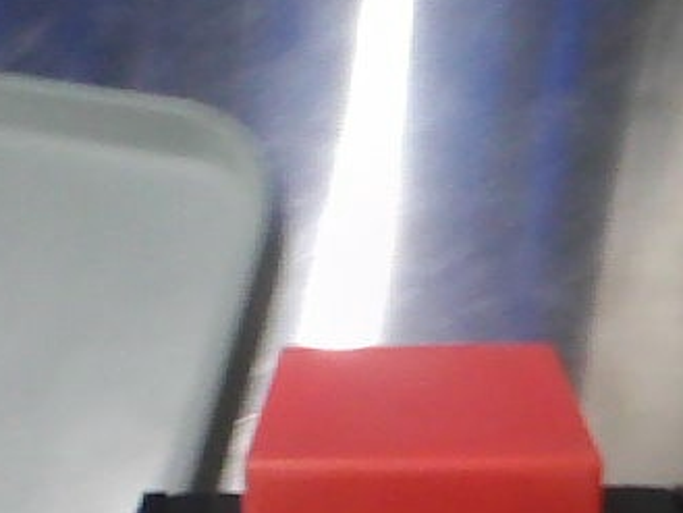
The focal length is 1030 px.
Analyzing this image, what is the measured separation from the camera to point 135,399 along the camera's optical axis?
0.271 meters

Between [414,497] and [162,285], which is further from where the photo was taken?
[162,285]

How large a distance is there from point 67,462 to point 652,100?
0.190 meters

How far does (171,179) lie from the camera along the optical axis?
297 millimetres

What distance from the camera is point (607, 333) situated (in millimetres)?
270

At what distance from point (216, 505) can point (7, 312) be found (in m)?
0.190

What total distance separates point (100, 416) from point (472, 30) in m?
0.157

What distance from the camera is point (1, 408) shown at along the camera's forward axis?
0.273 meters

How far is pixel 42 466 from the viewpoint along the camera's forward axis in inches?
10.46

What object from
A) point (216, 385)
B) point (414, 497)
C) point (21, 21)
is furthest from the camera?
point (21, 21)

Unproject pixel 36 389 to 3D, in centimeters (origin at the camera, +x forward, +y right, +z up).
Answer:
(27.5, -7.9, -3.5)

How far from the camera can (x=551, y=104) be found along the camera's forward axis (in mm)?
301

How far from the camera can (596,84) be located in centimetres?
30.3

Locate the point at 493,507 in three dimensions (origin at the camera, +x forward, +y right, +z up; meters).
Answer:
(0.098, 0.015, -0.024)

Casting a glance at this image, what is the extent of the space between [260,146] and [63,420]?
9.5 centimetres

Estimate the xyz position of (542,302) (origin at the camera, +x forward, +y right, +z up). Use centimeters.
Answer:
(27.6, 5.5, -1.2)

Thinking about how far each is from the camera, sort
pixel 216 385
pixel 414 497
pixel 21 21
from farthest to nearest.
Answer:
pixel 21 21
pixel 216 385
pixel 414 497

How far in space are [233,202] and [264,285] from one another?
0.089 ft

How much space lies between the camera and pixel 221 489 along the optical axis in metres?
0.260

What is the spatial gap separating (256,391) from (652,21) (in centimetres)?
16.2

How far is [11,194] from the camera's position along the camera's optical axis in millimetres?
299

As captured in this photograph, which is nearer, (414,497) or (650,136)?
(414,497)
